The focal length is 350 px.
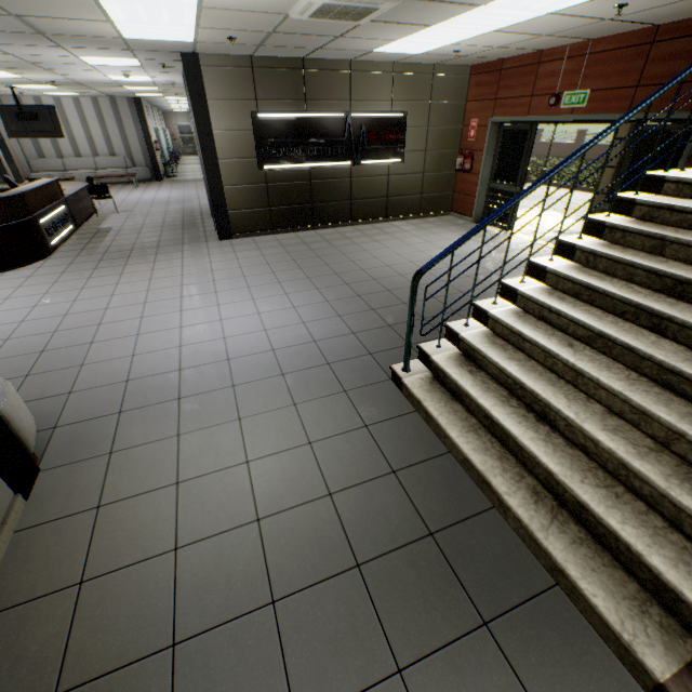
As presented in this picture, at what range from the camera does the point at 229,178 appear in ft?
24.1

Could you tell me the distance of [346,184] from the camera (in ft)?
27.1

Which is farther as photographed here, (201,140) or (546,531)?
(201,140)

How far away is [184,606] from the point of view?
1.87m

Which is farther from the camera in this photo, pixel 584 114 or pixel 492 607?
pixel 584 114

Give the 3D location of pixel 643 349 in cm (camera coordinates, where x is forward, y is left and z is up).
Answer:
(233, -201, -3)

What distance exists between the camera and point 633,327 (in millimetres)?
2592

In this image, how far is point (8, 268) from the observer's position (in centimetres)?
630

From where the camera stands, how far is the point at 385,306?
4910mm

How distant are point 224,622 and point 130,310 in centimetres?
438

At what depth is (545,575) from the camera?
1.97 m

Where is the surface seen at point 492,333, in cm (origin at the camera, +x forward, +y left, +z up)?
(322, -136, 12)

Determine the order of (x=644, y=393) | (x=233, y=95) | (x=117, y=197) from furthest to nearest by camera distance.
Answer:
(x=117, y=197) → (x=233, y=95) → (x=644, y=393)

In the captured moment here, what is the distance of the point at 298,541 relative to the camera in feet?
7.07

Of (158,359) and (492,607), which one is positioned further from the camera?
(158,359)

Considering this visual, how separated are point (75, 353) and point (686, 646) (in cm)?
542

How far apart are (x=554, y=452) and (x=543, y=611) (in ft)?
2.92

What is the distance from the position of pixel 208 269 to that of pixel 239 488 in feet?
15.8

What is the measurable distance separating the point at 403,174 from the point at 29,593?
9.37m

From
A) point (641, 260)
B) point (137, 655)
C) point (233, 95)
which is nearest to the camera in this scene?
point (137, 655)

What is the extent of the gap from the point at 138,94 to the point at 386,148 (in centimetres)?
1191

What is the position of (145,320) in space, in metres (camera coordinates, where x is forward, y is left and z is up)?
(4.65, 2.69, 0.34)

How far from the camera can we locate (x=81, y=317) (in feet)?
15.6
